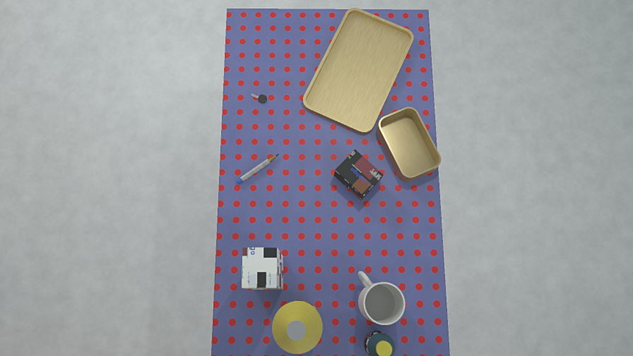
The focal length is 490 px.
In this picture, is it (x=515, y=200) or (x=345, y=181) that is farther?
(x=515, y=200)

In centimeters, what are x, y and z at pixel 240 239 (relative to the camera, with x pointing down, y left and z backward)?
(13.9, 17.3, -111.8)

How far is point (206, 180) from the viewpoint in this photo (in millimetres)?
2001

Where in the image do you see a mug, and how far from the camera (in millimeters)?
[380, 301], 1086 millimeters

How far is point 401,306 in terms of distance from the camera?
1.002 meters

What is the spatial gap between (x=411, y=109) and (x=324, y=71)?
236mm

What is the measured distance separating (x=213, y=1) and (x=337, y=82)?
124.2 cm

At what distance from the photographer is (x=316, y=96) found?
119.8cm

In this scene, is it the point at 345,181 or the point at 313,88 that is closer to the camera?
the point at 345,181

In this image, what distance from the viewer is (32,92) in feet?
6.822

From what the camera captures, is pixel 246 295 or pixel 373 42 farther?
pixel 373 42

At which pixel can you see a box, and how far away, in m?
[262, 268], 0.891 m

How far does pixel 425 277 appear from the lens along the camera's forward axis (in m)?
1.104

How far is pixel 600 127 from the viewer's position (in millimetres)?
2079

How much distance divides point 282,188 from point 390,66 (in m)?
0.407

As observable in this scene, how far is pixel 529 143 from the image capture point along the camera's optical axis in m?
2.058

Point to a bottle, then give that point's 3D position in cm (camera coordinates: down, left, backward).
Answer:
(379,344), at (32.3, -12.1, -95.1)

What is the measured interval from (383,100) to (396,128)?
0.073 meters

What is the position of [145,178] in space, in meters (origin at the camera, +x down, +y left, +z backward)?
(0.001, 0.696, -1.999)

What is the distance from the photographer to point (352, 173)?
3.606ft
